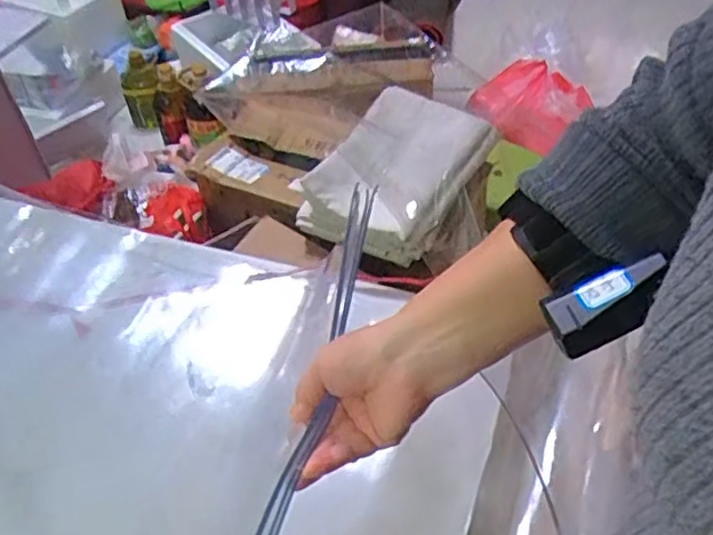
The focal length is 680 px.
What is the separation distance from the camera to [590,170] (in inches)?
14.68

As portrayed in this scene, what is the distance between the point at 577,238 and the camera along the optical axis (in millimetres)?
372

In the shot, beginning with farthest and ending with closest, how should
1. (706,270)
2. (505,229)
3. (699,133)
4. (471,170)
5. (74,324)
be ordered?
(471,170) > (74,324) > (505,229) > (699,133) > (706,270)

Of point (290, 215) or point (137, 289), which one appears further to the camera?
point (290, 215)

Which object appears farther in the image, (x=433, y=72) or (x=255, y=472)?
(x=433, y=72)

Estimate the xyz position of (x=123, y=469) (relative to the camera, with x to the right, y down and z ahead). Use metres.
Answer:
(-0.218, 0.189, 0.638)

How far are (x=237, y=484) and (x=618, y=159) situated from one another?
455mm

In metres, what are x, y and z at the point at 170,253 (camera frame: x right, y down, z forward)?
(-0.224, -0.017, 0.823)

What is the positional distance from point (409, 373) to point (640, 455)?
19.6 cm

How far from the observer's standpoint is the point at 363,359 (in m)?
0.423

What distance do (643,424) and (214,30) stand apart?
2683mm

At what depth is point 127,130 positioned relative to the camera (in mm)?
2703

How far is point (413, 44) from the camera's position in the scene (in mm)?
2031

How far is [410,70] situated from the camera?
6.172 feet

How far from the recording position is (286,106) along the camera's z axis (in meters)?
1.594

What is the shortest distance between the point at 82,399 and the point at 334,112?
3.174ft

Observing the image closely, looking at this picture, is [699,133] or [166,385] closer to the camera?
[699,133]

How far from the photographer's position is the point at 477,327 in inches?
15.81

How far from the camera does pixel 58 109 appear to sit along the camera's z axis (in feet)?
7.785

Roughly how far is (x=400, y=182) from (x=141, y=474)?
78.2 centimetres

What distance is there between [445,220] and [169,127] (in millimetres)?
1350

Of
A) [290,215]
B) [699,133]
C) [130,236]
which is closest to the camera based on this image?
[699,133]

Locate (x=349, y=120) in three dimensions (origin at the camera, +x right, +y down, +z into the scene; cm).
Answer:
(-1.6, -32.6, 151.1)
